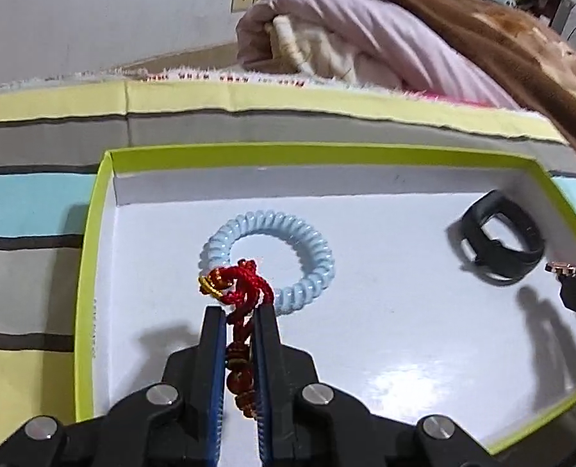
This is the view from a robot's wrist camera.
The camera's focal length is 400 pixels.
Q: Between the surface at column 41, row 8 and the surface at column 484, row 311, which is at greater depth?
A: surface at column 41, row 8
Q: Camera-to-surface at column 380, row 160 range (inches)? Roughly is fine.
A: 8
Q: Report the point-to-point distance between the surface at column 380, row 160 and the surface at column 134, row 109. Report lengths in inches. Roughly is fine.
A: 6
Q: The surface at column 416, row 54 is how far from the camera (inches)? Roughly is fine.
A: 18
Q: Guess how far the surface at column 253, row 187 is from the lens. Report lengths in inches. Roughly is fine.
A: 8
